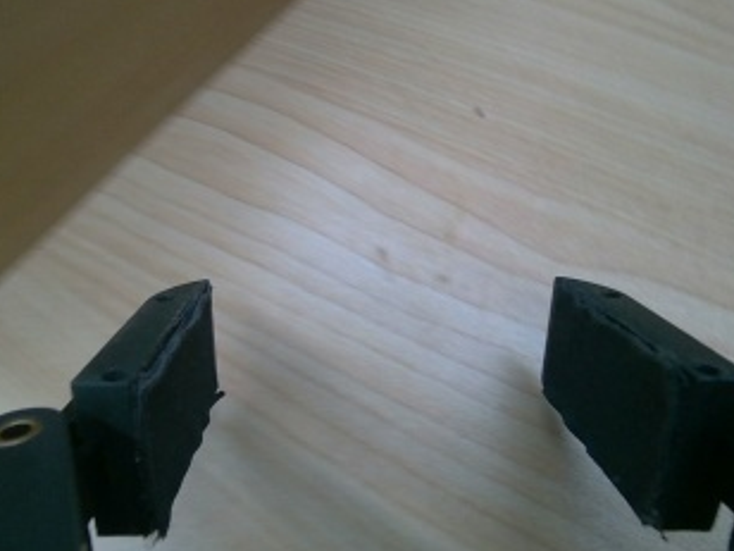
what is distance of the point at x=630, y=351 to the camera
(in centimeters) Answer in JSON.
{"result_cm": 7.2}
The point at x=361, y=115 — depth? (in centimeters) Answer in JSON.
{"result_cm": 15.3}
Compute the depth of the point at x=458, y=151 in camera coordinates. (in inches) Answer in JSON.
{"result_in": 5.7}
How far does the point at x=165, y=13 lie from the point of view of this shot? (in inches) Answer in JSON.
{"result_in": 5.3}
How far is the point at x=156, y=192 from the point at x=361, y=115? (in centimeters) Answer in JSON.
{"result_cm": 6.3}
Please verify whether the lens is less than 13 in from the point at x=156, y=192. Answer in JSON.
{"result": true}
